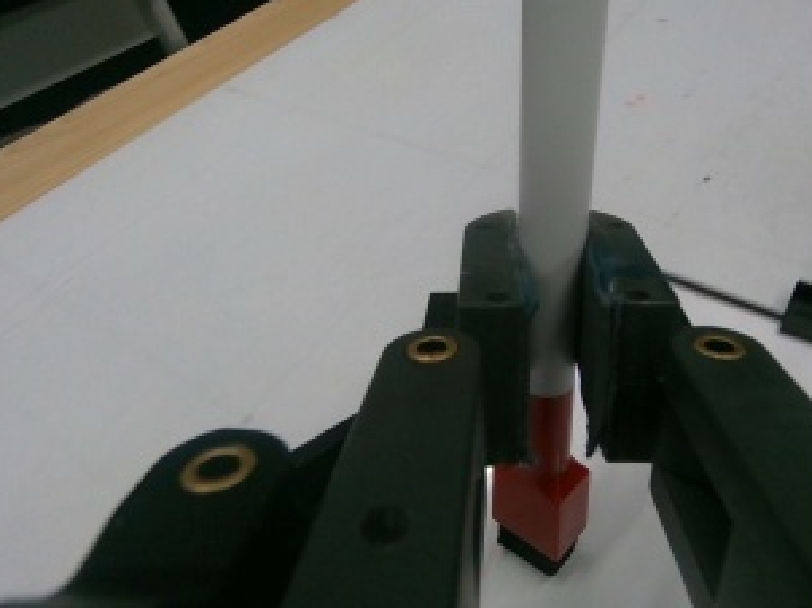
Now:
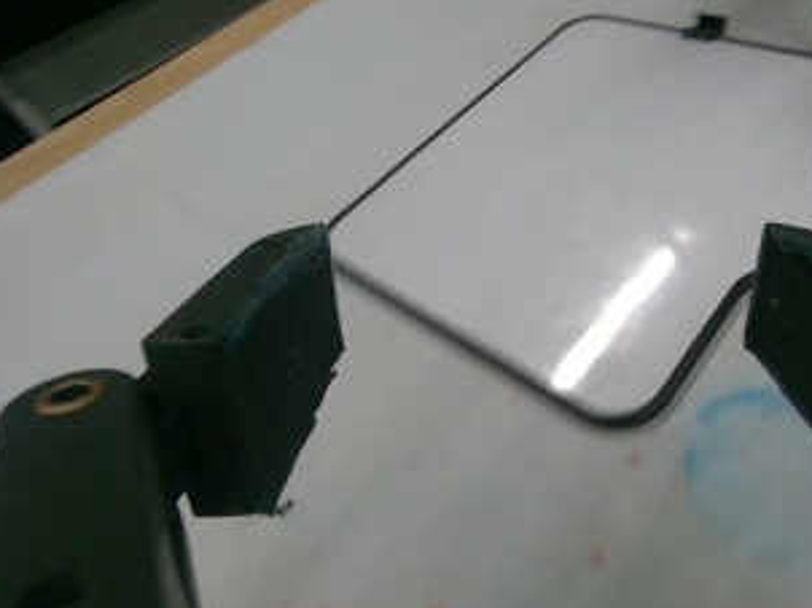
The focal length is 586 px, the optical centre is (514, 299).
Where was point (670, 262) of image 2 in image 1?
out of view
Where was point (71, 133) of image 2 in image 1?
out of view
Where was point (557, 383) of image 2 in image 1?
out of view
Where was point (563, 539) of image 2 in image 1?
out of view
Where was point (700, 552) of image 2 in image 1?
out of view
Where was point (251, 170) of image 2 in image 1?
out of view
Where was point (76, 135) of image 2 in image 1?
out of view
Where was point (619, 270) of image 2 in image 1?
out of view
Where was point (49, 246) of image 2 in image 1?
out of view
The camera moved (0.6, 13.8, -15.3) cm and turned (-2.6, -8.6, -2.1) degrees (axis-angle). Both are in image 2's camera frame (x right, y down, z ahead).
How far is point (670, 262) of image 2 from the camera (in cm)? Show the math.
Match in image 1: out of view, so can't triangulate
Depth by eye ≈ 20.7 cm
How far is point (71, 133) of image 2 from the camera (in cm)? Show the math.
Match in image 1: out of view, so can't triangulate
Depth by eye ≈ 39.4 cm
